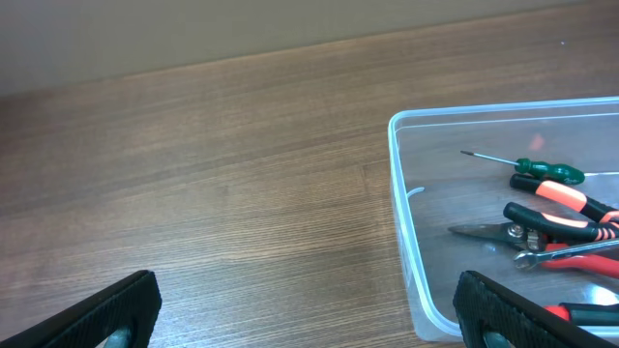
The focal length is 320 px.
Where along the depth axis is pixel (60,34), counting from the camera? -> Approximately 49.0 cm.
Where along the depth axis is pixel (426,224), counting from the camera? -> Approximately 32.3 cm.
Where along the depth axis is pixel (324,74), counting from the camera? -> Approximately 49.5 cm.
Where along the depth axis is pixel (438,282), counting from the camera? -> Approximately 28.8 cm.
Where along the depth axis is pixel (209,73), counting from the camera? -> Approximately 53.2 cm.
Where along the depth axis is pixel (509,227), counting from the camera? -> Approximately 29.7 cm.
